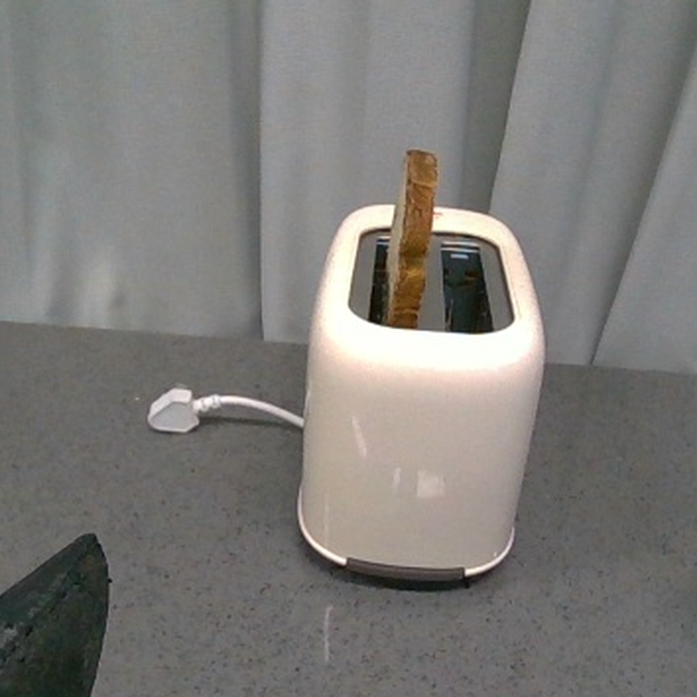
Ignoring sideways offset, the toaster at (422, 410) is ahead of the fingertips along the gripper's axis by 27cm.
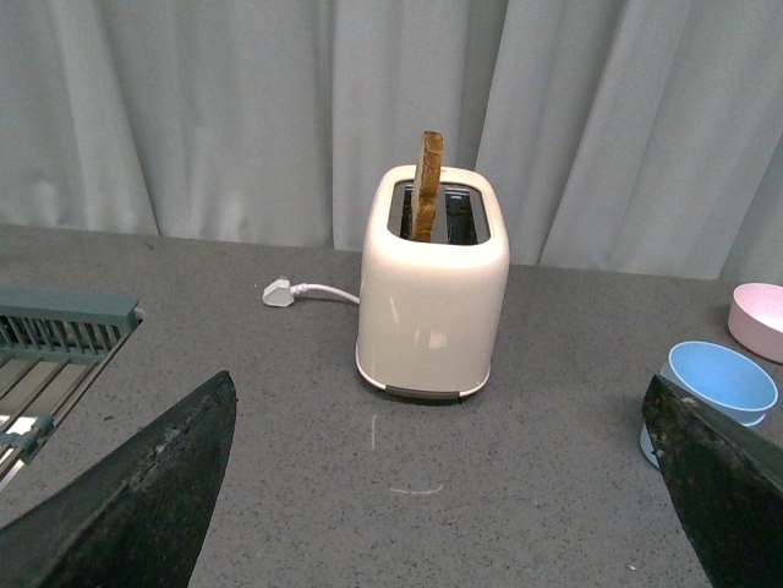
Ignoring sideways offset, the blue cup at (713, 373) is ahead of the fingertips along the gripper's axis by 26cm.
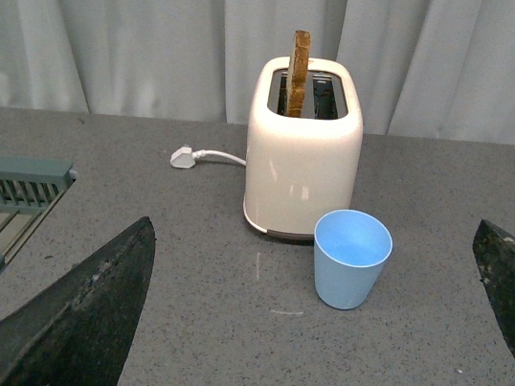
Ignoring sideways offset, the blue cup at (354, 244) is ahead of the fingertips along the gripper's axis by 24cm.
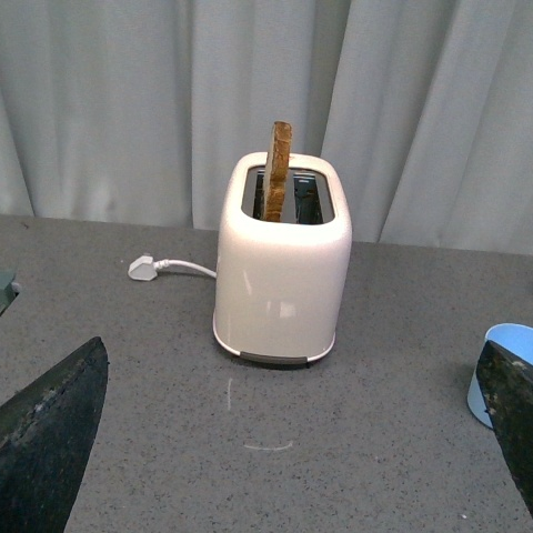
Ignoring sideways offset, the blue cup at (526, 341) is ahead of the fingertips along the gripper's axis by 26cm.
